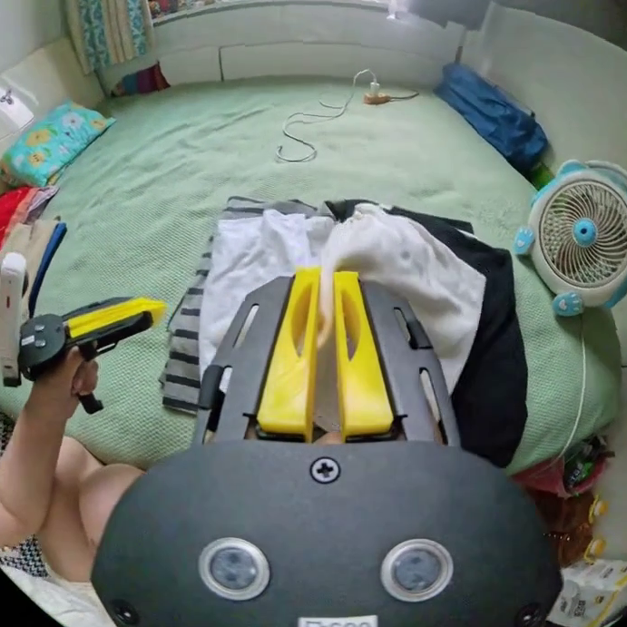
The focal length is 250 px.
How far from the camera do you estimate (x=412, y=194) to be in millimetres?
497

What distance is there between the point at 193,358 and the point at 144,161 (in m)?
0.64

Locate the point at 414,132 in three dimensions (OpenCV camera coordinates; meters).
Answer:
(0.320, -0.573, 0.636)

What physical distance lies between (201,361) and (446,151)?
0.82 meters

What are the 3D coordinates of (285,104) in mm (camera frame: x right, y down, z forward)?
(-121, -756, 728)

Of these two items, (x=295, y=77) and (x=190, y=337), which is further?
(x=295, y=77)

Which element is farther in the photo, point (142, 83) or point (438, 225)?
point (142, 83)

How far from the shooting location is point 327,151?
22.61 inches

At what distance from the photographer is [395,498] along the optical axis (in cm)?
4.4

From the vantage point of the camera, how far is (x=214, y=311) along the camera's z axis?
1.107 feet

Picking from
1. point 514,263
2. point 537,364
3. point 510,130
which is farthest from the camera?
point 510,130

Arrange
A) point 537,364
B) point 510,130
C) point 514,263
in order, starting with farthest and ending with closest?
1. point 510,130
2. point 514,263
3. point 537,364

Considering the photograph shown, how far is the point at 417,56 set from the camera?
0.76 m

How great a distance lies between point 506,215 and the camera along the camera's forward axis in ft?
1.55

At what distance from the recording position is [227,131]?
2.111 feet

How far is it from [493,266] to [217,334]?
44.0cm

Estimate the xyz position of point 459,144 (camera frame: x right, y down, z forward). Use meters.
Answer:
(0.480, -0.544, 0.622)

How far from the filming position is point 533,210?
1.204ft

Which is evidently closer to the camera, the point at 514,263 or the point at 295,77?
the point at 514,263

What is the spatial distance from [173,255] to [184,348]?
0.20m

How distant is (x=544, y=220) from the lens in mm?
344

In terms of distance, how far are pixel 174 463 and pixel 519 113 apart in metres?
1.11

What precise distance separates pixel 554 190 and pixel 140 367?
0.80m
